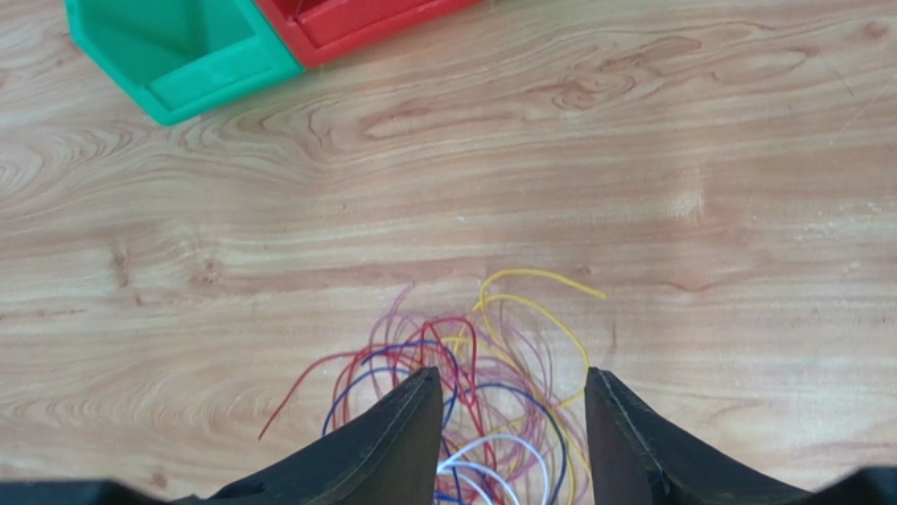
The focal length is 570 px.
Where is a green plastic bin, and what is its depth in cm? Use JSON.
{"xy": [163, 49], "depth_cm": 37.9}
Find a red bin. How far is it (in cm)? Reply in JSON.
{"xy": [354, 29], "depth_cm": 32.4}
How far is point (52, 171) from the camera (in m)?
0.462
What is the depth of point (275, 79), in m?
0.353
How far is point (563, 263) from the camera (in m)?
0.327
